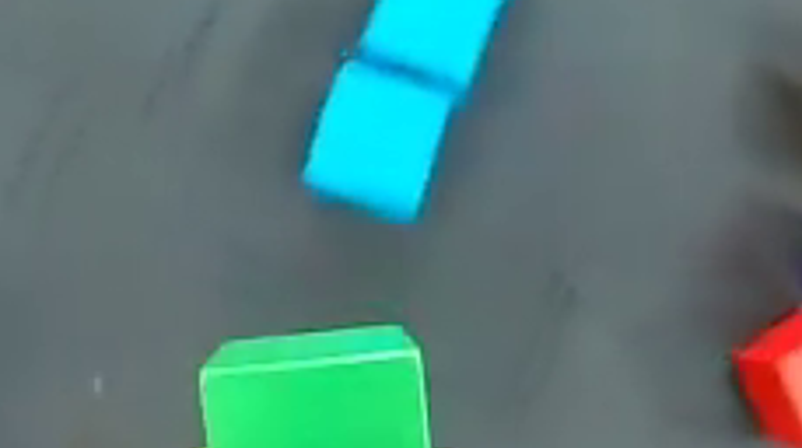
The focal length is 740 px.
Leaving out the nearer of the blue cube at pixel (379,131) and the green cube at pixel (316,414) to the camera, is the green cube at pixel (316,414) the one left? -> no
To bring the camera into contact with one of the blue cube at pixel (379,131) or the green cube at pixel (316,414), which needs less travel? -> the green cube
